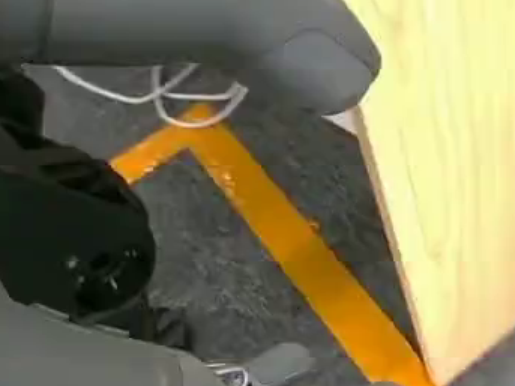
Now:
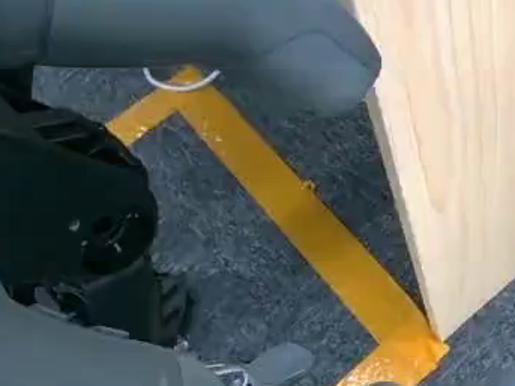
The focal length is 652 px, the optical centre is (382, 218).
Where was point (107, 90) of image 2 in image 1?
[118, 124]
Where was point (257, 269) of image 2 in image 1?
[257, 308]
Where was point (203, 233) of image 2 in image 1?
[205, 270]
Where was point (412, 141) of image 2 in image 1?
[407, 190]
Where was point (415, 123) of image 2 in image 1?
[410, 173]
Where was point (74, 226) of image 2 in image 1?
[71, 262]
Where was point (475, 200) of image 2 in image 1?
[473, 249]
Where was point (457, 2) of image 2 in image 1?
[453, 56]
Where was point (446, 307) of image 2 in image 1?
[443, 355]
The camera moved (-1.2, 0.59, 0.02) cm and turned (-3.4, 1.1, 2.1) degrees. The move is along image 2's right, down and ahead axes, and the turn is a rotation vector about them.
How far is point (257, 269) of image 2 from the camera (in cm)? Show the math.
Same point in image 1: (257, 308)
Lens distortion: small
Corrected for the turn = (257, 308) rotated by (3.4, -1.1, -2.1) degrees = (248, 274)
Shift in x = 248 - 257 = -9 px, too small to triangulate
Estimated depth ≈ 79.3 cm
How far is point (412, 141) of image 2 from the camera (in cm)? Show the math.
Same point in image 1: (407, 190)
Lens distortion: small
Corrected for the turn = (407, 190) rotated by (3.4, -1.1, -2.1) degrees = (393, 150)
Shift in x = 393 - 412 = -19 px
Pixels from centre = 393 - 382 = 11 px
Depth = (focal length * move right - pixels from centre * move ahead) / shift = (652 * (-1.2) - 11 * 0.02) / (-19) = (-782.4 - 0.22) / (-19) = -782.62 / (-19) = 41.2 cm
